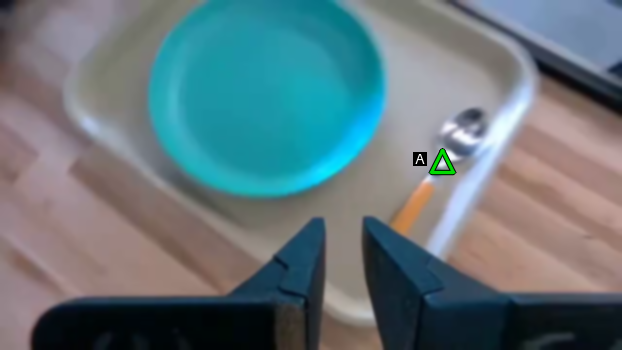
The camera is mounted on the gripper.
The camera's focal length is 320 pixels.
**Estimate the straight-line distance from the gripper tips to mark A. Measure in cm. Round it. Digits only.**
27

